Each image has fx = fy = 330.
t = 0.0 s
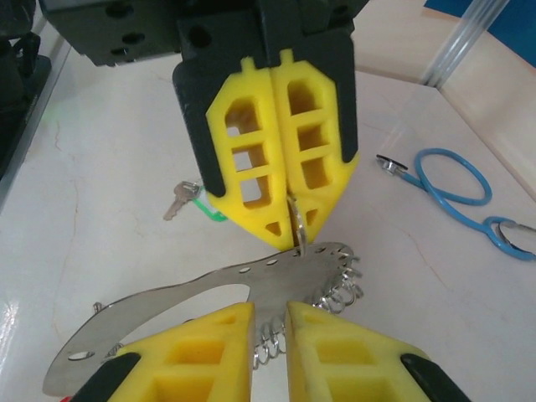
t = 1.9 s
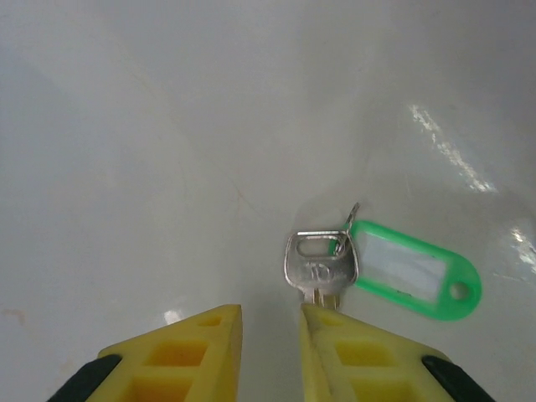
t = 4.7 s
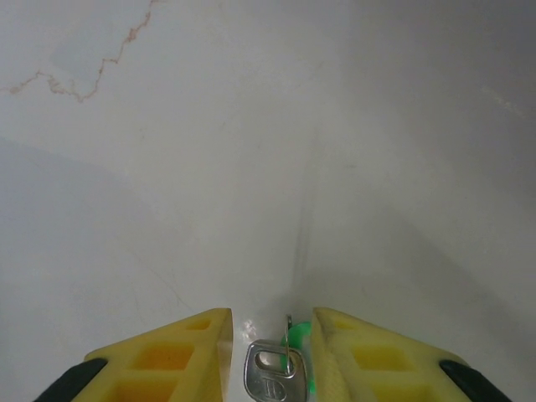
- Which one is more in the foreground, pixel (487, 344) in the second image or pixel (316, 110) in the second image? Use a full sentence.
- Between pixel (487, 344) in the second image and pixel (316, 110) in the second image, the one that comes first in depth is pixel (487, 344) in the second image.
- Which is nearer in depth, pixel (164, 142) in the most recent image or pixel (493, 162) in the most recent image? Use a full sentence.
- Of pixel (164, 142) in the most recent image and pixel (493, 162) in the most recent image, the camera is closer to pixel (493, 162) in the most recent image.
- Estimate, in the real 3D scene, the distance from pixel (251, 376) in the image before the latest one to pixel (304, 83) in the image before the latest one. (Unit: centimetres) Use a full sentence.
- Going straight from pixel (251, 376) in the image before the latest one to pixel (304, 83) in the image before the latest one covers 10.9 centimeters.
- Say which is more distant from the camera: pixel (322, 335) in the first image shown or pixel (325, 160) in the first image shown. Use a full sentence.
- For pixel (322, 335) in the first image shown versus pixel (325, 160) in the first image shown, the deeper object is pixel (325, 160) in the first image shown.
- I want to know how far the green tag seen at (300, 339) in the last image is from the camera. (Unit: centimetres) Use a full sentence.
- The distance between the lens and the green tag seen at (300, 339) in the last image is 11.2 centimeters.
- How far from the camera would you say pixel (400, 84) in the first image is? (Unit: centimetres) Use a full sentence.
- The depth of pixel (400, 84) in the first image is 68.8 centimeters.
